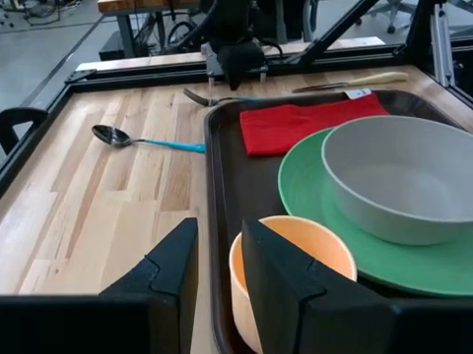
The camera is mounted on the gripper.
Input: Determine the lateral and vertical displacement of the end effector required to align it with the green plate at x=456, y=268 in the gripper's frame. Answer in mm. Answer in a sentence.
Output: The sideways and vertical offset from the gripper's axis to the green plate at x=456, y=268 is 237 mm to the right and 126 mm down.
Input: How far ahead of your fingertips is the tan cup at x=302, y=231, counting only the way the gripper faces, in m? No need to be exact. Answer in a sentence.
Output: The forward distance from the fingertips along the gripper's pointing direction to the tan cup at x=302, y=231 is 0.13 m.
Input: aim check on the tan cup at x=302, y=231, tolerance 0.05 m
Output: Nope
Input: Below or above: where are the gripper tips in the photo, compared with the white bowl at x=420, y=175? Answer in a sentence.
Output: In the photo, the gripper tips are below the white bowl at x=420, y=175.
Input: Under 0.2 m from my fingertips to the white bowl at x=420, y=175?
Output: Nope
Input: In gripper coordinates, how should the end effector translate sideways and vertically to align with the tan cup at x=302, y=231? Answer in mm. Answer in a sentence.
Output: The sideways and vertical offset from the gripper's axis to the tan cup at x=302, y=231 is 75 mm to the right and 71 mm down.
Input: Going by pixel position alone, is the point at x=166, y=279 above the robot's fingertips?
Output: Nope.
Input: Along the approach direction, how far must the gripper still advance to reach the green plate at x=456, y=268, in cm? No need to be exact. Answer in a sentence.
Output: Only counting the approach direction, the green plate at x=456, y=268 is forward of the fingertip plane by 16 cm.
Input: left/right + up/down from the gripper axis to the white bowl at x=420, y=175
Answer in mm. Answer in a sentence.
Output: To line the gripper up with the white bowl at x=420, y=175 in its own frame, it should move 260 mm to the right and 70 mm down.
